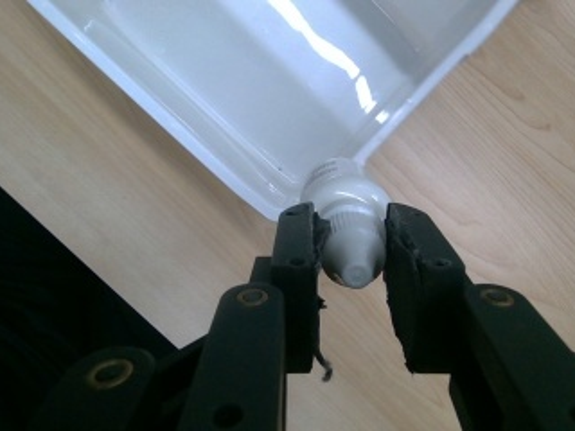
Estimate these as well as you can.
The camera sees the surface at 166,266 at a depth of 33.3 centimeters.
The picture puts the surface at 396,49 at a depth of 30.2 centimeters.
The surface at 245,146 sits 31.7 centimeters from the camera.
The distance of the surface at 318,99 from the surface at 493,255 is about 19.5 centimeters.
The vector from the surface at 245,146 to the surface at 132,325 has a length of 24.7 centimeters.
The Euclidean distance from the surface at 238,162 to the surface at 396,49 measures 15.5 centimeters.
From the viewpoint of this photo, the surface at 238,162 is 31.8 centimeters away.
